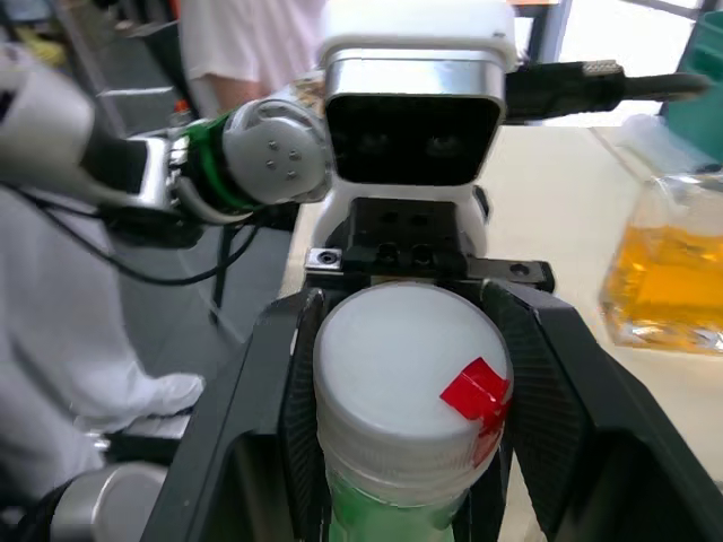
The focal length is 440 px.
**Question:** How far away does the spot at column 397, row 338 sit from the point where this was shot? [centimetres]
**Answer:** 8.4 cm

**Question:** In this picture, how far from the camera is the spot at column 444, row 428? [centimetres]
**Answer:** 7.4 cm

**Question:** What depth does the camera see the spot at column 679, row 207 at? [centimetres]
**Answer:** 27.0 cm

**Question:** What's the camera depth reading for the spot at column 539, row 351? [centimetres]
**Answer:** 6.9 cm

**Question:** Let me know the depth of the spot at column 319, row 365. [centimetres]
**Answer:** 7.8 cm

